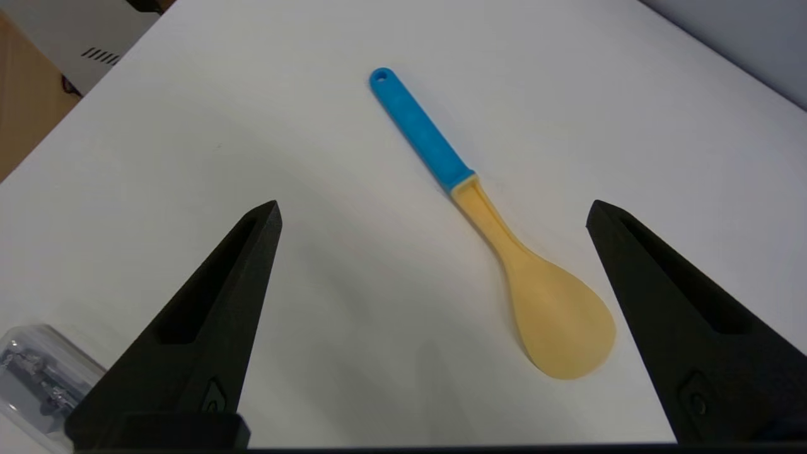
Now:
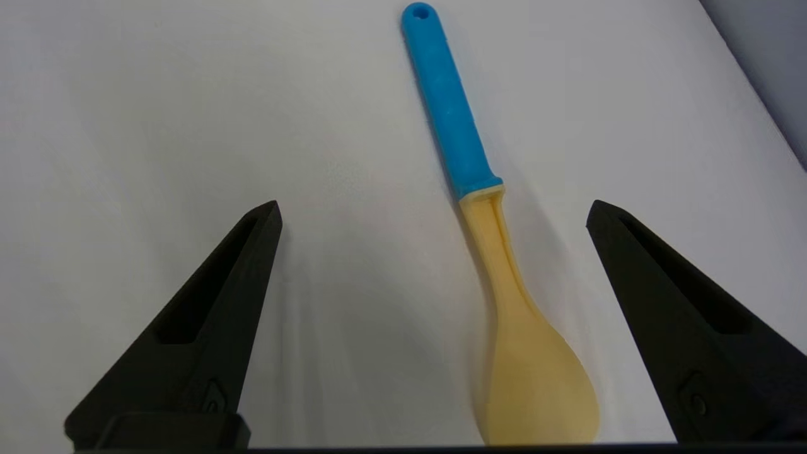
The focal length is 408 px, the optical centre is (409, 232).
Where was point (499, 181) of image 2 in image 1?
[472, 172]
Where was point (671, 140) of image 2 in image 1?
[607, 85]
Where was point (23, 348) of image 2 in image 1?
hidden
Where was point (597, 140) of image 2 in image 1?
[544, 108]
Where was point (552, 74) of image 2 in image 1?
[491, 74]
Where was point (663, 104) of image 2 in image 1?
[591, 60]
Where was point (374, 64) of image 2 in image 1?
[359, 120]
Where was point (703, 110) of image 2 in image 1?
[628, 50]
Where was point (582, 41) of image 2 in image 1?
[507, 39]
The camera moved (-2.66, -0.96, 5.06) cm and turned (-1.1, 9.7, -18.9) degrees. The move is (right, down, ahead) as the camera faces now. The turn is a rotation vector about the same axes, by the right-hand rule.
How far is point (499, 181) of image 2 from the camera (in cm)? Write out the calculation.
Same point in image 1: (472, 172)
Lens distortion: small
Without the rotation = (472, 172) rotated by (1.1, -9.7, 18.9) degrees = (421, 177)
Disparity in x = 421 - 499 = -78 px
Pixels from centre = 421 - 409 = 12 px
Depth = (focal length · move right - pixels from centre · move ahead) / disparity = (408 · (-2.66) - 12 · 5.06) / (-78) = (-1085.28 - 60.72) / (-78) = -1146 / (-78) = 14.7 cm
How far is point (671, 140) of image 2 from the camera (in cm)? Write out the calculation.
Same point in image 1: (607, 85)
Lens distortion: small
Without the rotation = (607, 85) rotated by (1.1, -9.7, 18.9) degrees = (564, 144)
Disparity in x = 564 - 671 = -107 px
Pixels from centre = 564 - 409 = 155 px
Depth = (focal length · move right - pixels from centre · move ahead) / disparity = (408 · (-2.66) - 155 · 5.06) / (-107) = (-1085.28 - 784.3) / (-107) = -1869.58 / (-107) = 17.5 cm
